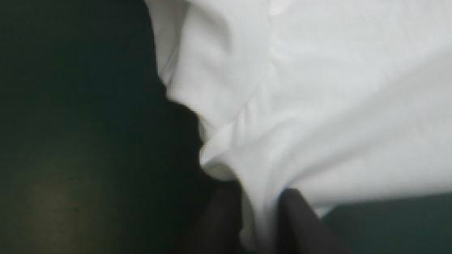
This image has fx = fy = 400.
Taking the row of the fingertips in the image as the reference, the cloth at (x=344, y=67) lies above it.
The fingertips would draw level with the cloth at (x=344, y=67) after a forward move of 4.7 centimeters.
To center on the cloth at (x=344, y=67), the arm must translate right.
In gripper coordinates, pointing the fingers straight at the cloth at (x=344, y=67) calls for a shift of 3.3 centimeters to the right and 3.4 centimeters up.
